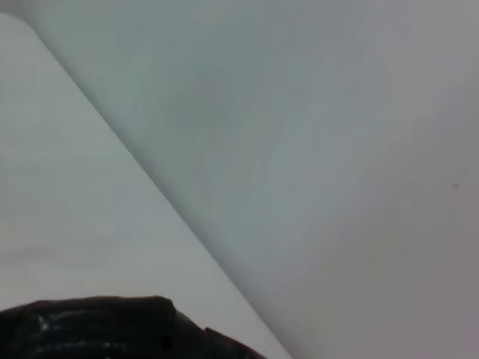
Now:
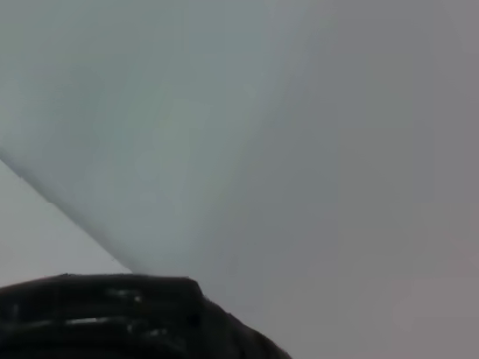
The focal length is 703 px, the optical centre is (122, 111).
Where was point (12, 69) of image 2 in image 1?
[147, 49]
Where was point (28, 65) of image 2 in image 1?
[165, 49]
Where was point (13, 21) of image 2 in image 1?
[158, 1]
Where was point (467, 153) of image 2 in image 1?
out of view
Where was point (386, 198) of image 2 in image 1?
out of view
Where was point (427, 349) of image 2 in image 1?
out of view
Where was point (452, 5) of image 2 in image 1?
out of view
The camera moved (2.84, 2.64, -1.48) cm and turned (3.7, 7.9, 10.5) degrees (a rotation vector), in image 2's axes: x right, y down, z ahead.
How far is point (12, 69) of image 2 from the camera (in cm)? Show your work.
Same point in image 1: (147, 49)
Lens distortion: small
With the camera's turn undone = (147, 49) rotated by (-3.7, -7.9, -10.5) degrees = (43, 100)
Disparity in x = 43 - 12 = 31 px
Pixels from centre = 43 - 122 = -79 px
Depth = (focal length · move right - pixels from centre · move ahead) / disparity = (703 · 2.84 - (-79) · (-1.48)) / 31 = (1996.52 - 116.92) / 31 = 1879.6 / 31 = 60.6 cm
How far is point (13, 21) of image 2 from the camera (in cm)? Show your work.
Same point in image 1: (158, 1)
Lens distortion: small
With the camera's turn undone = (158, 1) rotated by (-3.7, -7.9, -10.5) degrees = (45, 51)
Disparity in x = 45 - 13 = 32 px
Pixels from centre = 45 - 122 = -77 px
Depth = (focal length · move right - pixels from centre · move ahead) / disparity = (703 · 2.84 - (-77) · (-1.48)) / 32 = (1996.52 - 113.96) / 32 = 1882.56 / 32 = 58.8 cm
